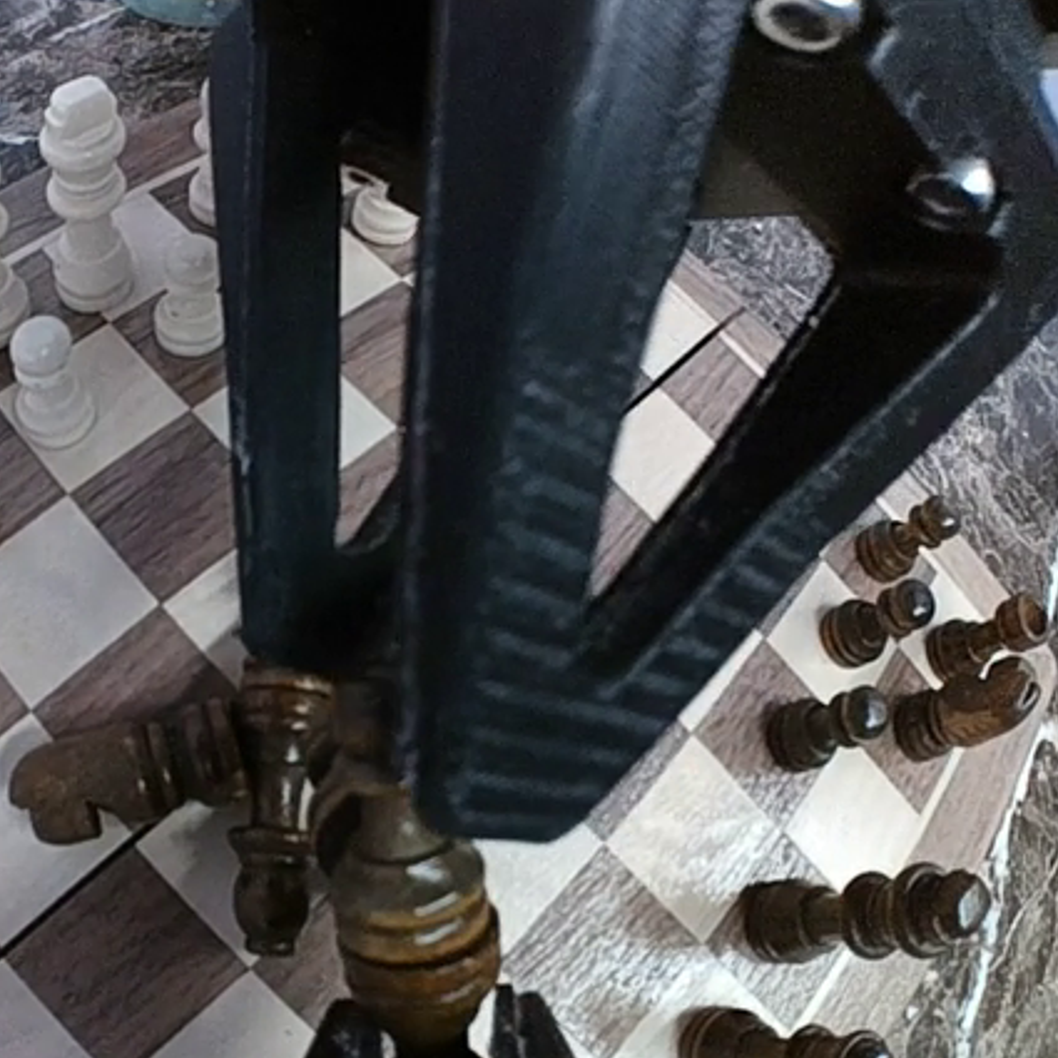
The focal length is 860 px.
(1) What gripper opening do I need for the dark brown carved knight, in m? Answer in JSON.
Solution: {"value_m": 0.017}
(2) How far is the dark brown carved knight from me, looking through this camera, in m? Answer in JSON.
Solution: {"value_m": 0.124}
